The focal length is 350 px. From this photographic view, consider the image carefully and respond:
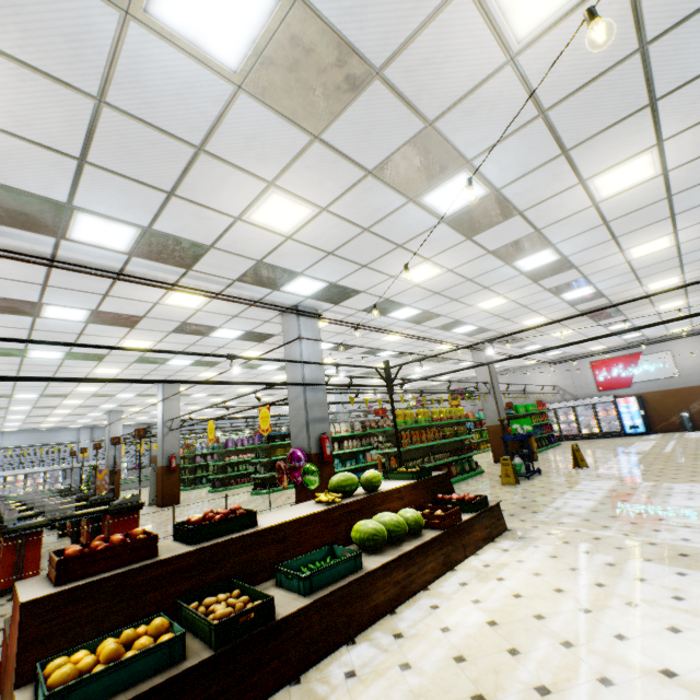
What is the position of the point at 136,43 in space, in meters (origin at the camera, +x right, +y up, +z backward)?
(-1.68, 2.41, -2.75)

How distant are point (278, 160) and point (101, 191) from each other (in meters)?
2.18

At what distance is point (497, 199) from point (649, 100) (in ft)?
6.06

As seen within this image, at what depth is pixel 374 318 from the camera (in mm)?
10094

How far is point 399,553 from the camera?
3986mm

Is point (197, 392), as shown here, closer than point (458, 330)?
No

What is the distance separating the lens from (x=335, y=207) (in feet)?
16.4

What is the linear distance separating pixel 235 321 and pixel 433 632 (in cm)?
757

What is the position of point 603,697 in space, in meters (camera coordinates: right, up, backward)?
(1.65, -2.26, -2.28)

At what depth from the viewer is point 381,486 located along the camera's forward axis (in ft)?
19.2

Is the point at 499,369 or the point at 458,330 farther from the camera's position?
the point at 499,369

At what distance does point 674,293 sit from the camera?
442 inches

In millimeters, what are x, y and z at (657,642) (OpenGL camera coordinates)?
(2397, -2278, -2725)

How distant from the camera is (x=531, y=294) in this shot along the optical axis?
31.7ft

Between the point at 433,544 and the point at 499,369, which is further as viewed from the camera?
the point at 499,369

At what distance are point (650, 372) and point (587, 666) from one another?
73.0 ft

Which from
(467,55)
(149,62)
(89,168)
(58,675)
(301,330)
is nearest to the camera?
(58,675)

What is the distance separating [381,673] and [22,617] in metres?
2.68

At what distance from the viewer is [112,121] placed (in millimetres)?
3355

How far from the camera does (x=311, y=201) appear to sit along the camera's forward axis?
482 cm

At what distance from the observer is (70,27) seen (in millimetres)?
2604

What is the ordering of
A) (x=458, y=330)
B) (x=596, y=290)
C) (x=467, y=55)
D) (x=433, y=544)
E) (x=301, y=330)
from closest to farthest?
(x=467, y=55) → (x=433, y=544) → (x=301, y=330) → (x=596, y=290) → (x=458, y=330)

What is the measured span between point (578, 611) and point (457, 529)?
179 cm
